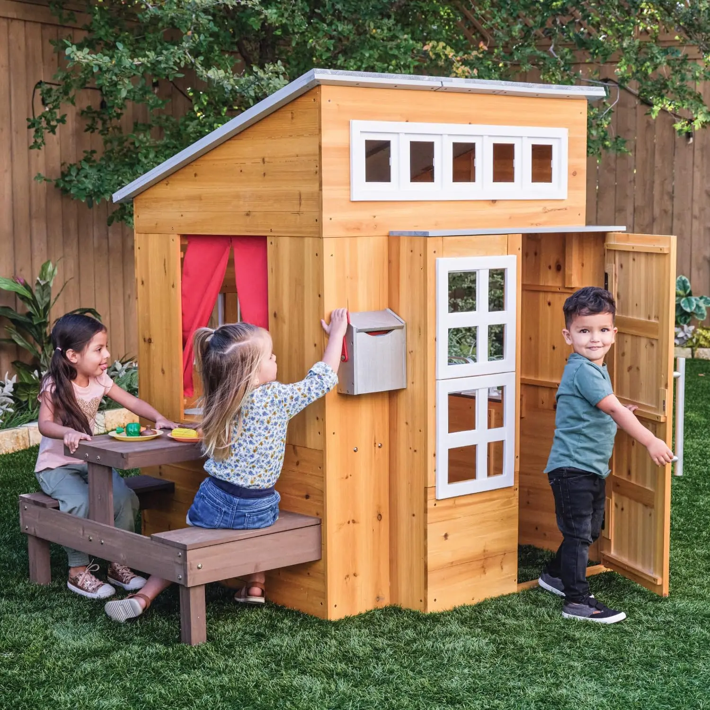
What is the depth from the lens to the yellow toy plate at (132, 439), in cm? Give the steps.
Edge pixels: (107, 433), (163, 433)
Actual size across the view ≈ 25.0 cm
Size in pixels = 163 - 107 = 56 px
Focal length ≈ 1000 px
Depth = focal length × actual size / size in pixels = 1000 × 25.0 / 56 = 446.4 cm
